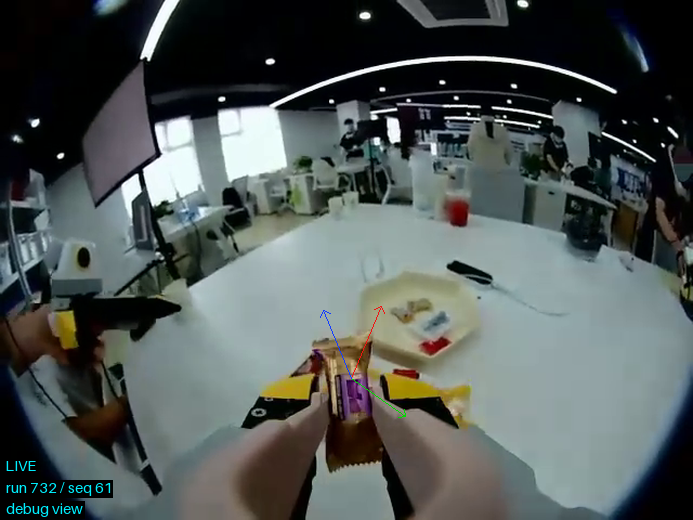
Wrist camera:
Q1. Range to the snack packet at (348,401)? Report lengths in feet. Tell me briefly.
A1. Maybe 0.3 ft.

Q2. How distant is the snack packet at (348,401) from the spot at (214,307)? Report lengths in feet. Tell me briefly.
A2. approx 1.7 ft

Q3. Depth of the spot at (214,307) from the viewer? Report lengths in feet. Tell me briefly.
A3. Depth: 1.6 ft.

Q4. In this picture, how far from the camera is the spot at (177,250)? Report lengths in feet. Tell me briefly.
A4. Close to 10.1 ft.

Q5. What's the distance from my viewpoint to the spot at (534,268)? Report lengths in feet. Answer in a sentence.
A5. The camera is 1.5 ft from the spot at (534,268).

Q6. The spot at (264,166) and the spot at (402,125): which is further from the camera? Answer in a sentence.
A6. The spot at (264,166) is the more distant one.

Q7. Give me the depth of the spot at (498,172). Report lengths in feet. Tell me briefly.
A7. About 3.9 ft from the camera.

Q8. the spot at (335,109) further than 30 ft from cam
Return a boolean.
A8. false

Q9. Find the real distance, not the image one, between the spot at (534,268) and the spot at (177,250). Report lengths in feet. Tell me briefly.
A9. About 14.2 ft.

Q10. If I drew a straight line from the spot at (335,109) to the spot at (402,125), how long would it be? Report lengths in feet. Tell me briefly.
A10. Looks like 16.0 ft.

